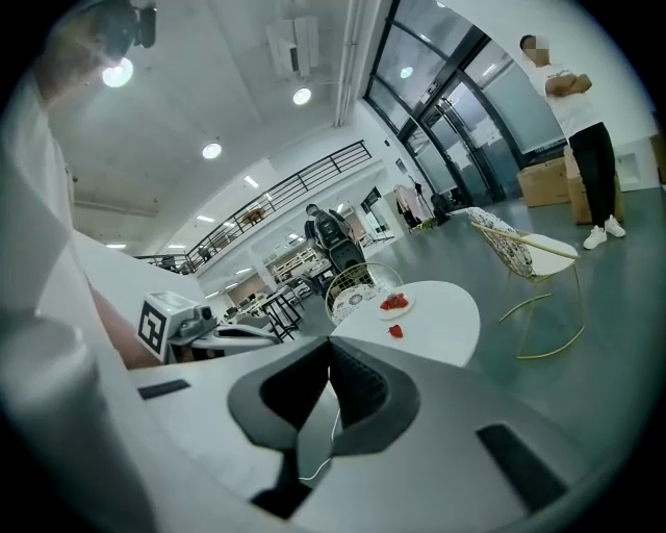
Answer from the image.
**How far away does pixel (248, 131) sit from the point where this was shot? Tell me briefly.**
I'd say 11.8 feet.

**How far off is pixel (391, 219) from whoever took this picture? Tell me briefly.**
Close to 15.9 feet.

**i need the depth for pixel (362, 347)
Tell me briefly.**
0.3 feet.

